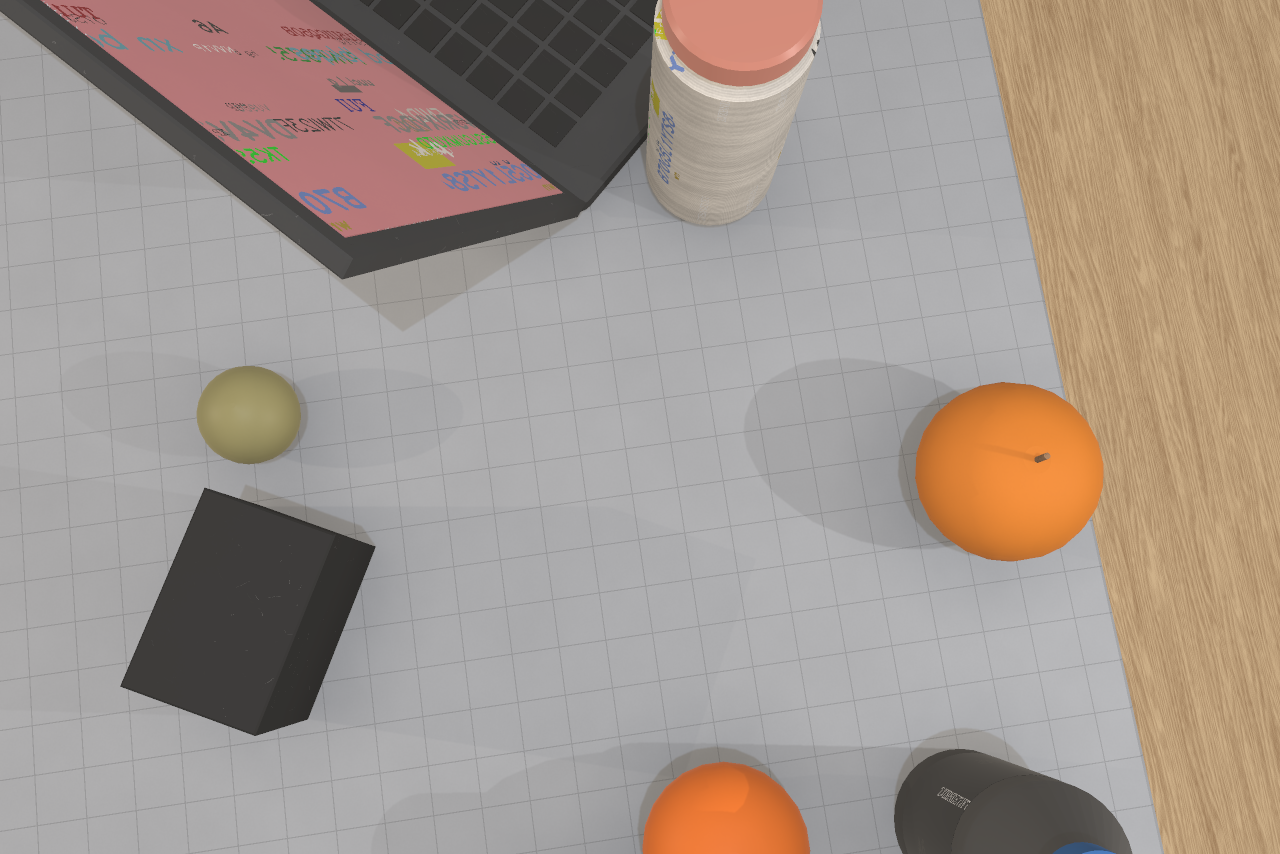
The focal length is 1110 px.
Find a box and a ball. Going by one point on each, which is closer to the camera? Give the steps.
Box: pixel (248, 616), depth ≈ 41.7 cm
Ball: pixel (248, 414), depth ≈ 46.1 cm
Depths: 41.7 < 46.1
Closer to the camera: box
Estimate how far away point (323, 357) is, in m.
0.51
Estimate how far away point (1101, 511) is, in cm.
129.8
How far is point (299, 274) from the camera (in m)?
0.52
